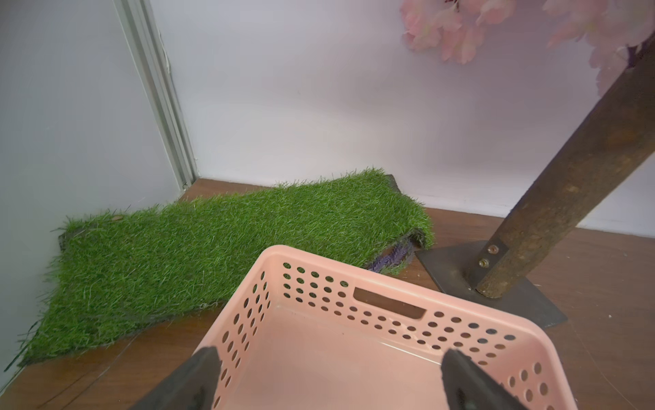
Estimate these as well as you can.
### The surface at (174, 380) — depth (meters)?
0.07 m.

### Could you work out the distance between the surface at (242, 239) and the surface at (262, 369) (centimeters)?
It comes to 16 cm.

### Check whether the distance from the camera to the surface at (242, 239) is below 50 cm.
yep

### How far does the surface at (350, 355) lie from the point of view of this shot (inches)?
It's about 10 in away.

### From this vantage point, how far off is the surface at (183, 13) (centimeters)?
It's 34 cm away.

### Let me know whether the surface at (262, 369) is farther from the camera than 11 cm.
yep

